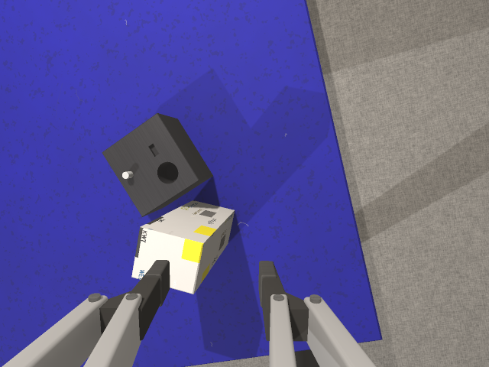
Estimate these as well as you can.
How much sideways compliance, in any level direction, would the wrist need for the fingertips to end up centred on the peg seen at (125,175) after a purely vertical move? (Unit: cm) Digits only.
11.0

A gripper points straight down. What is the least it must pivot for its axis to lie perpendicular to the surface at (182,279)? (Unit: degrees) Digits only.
0

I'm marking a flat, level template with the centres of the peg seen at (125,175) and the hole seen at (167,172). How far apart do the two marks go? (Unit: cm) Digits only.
3.5

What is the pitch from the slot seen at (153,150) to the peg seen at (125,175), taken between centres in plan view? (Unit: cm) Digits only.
3.1

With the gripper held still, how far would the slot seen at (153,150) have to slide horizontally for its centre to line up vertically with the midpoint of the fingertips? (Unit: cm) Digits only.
10.2

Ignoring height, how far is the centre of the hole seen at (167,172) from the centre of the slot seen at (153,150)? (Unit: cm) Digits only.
2.3

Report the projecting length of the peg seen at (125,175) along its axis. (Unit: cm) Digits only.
0.8

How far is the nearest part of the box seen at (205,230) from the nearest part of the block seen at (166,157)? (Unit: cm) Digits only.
1.0

